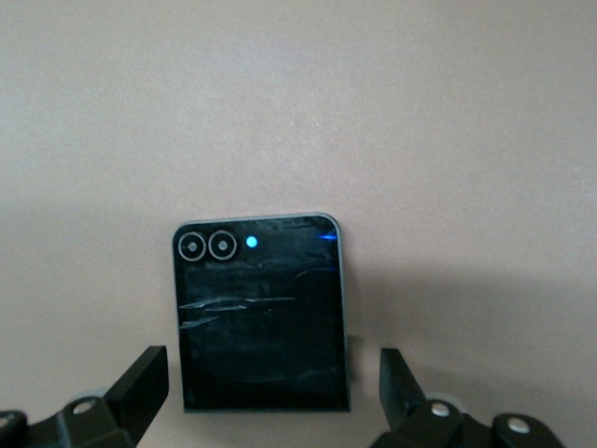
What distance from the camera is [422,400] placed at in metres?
0.113

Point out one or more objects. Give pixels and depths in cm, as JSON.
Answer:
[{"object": "phone", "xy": [259, 318], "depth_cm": 15.5}]

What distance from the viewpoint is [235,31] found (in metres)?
0.164

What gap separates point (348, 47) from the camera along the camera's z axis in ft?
0.518

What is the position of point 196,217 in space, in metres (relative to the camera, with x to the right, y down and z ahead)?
(-0.049, -0.004, 0.168)

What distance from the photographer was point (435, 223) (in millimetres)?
156

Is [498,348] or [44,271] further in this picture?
[44,271]

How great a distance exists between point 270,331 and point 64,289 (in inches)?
4.22

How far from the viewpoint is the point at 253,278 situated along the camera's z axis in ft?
0.508

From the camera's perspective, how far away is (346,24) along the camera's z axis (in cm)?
15.8

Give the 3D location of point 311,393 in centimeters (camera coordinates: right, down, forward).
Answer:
(0.4, 7.2, 15.4)

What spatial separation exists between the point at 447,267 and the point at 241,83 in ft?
0.403

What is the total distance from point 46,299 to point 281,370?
0.405 feet

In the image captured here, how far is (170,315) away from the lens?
171mm

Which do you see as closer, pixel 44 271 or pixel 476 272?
pixel 476 272

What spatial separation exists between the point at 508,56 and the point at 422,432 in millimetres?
149

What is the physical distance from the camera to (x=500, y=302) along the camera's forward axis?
153mm
